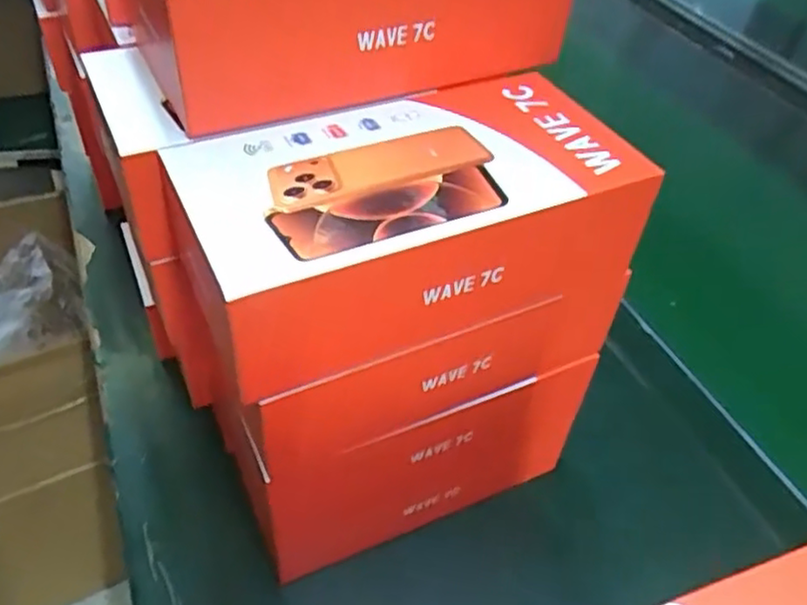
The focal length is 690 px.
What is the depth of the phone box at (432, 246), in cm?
28.5
